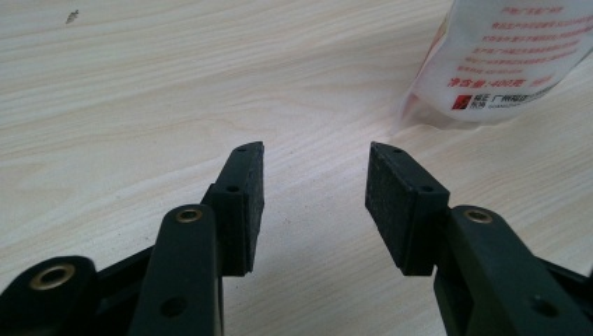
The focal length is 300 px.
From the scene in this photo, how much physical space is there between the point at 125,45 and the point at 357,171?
0.172m

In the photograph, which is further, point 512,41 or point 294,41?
point 294,41

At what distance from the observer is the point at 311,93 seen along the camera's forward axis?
0.186m

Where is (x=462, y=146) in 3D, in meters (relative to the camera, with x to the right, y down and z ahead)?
(0.094, -0.012, 0.171)

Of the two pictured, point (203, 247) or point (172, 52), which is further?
point (172, 52)

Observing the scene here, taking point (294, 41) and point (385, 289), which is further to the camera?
point (294, 41)

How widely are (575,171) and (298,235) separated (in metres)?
0.158

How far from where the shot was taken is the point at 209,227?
0.227ft

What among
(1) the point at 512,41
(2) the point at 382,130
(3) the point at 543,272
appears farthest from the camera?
(2) the point at 382,130

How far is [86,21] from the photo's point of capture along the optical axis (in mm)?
210

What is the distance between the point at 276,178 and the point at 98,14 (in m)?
0.184

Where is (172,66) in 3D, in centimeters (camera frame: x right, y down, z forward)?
(-7.8, -6.4, 19.2)

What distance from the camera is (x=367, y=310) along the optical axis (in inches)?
4.91

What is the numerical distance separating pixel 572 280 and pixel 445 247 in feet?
0.081

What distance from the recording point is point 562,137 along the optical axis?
179 millimetres

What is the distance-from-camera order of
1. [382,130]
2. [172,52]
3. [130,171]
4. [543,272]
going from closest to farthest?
1. [543,272]
2. [130,171]
3. [382,130]
4. [172,52]

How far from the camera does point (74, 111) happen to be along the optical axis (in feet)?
0.556

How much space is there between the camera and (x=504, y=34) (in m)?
0.119

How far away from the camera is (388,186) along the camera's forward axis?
0.093 meters

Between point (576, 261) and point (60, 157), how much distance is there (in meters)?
0.256

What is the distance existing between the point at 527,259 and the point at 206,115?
157 millimetres

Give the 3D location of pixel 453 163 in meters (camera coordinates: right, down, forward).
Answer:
(0.086, -0.003, 0.165)

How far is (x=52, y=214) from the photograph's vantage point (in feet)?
0.454
